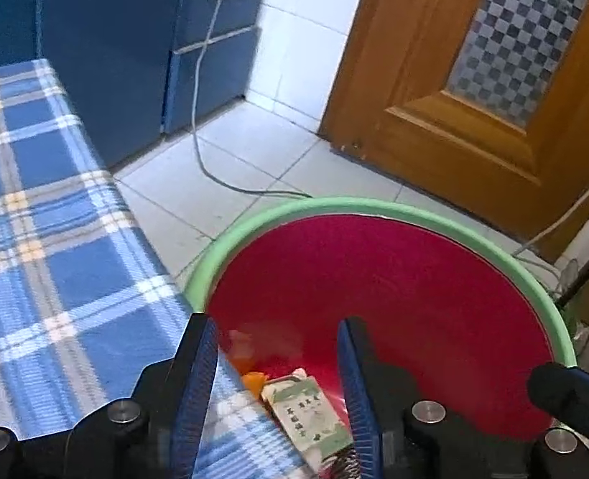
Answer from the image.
In the comparison between the point at 20,115 and the point at 564,149, the closer to the camera is the point at 20,115.
Between the point at 177,116 and the point at 20,115, the distance is 92 cm.
Between the point at 318,283 and the point at 49,210, the one that comes first in depth is the point at 49,210.
The estimated depth of the point at 392,14 from the camera is 101 cm.
The point at 75,375 appears at a camera distance of 16 cm.
